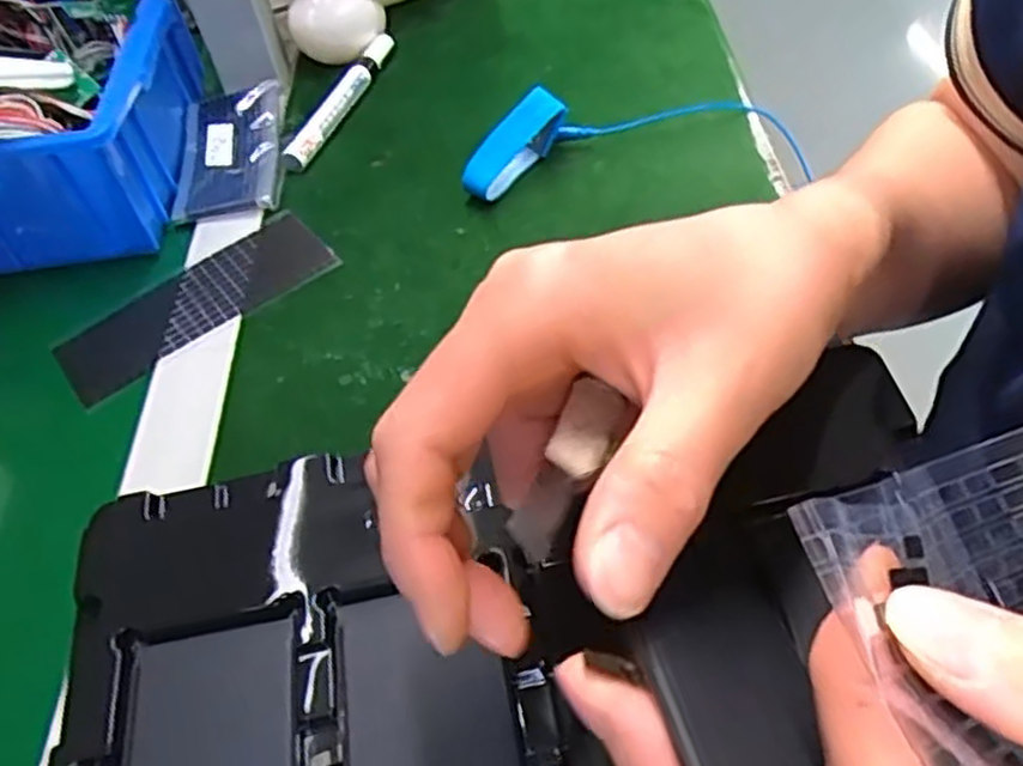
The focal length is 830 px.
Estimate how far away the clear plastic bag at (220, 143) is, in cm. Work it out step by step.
Edge pixels: (277, 82), (173, 222)
Real size across the line of sight ≈ 10.9 cm
Apparent size = √((277 − 173)² + (222 − 82)²) = 174 px
Distance from the camera = focal length × real size / apparent size = 830 × 10.9 / 174 = 52.0 cm
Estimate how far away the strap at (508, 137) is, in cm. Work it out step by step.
Edge pixels: (560, 100), (470, 194)
Real size across the line of sight ≈ 7.4 cm
Apparent size = √((560 − 470)² + (194 − 100)²) = 130 px
Distance from the camera = focal length × real size / apparent size = 830 × 7.4 / 130 = 47.2 cm
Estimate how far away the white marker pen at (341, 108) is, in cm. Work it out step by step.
Edge pixels: (391, 36), (286, 168)
Real size across the line of sight ≈ 11.2 cm
Apparent size = √((391 − 286)² + (168 − 36)²) = 169 px
Distance from the camera = focal length × real size / apparent size = 830 × 11.2 / 169 = 55.0 cm
